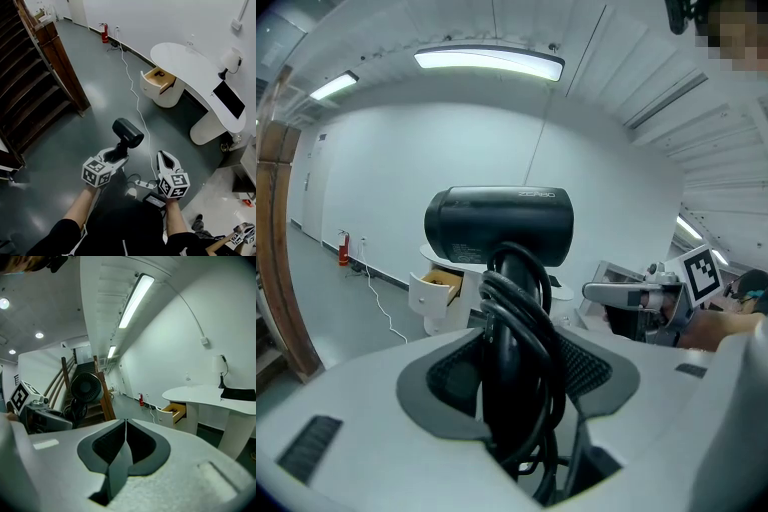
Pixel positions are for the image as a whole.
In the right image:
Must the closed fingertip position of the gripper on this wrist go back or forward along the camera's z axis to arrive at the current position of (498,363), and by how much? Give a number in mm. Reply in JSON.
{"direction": "back", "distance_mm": 19}

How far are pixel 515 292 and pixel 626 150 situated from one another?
6.594ft

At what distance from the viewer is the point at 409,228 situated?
56.54 inches

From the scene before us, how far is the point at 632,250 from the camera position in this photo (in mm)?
1405

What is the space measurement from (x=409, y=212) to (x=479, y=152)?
3.100ft

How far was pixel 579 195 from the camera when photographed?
1.316 meters

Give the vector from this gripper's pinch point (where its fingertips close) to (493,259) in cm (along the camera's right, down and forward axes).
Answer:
(-2.7, -5.0, 0.7)

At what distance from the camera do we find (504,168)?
4.240ft

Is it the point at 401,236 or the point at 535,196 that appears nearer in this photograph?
the point at 535,196

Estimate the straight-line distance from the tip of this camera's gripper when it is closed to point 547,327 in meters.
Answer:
0.018

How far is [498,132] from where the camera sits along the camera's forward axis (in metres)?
1.216

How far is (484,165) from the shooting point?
1293 mm

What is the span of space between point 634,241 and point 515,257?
1.864 meters

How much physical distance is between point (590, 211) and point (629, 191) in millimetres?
540

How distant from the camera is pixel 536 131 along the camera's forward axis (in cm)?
120.1

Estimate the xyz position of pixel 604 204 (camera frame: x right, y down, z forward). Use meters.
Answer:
(0.924, -0.520, 1.322)

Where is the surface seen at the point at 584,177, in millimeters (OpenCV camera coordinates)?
(698, -766, 1277)

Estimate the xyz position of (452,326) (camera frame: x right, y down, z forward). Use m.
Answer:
(-0.482, 0.568, 1.115)

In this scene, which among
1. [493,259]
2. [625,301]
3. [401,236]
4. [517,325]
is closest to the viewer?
[517,325]

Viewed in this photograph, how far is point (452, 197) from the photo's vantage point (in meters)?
0.124

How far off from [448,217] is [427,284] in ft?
2.437

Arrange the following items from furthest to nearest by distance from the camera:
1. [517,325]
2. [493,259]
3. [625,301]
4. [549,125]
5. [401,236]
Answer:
1. [401,236]
2. [549,125]
3. [625,301]
4. [493,259]
5. [517,325]

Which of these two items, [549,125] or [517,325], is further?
[549,125]

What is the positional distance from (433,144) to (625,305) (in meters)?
1.891

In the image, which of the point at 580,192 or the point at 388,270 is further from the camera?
the point at 388,270

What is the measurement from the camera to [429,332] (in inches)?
44.00

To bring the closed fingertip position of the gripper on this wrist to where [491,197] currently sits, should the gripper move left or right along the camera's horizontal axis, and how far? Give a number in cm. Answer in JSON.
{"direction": "left", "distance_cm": 2.9}
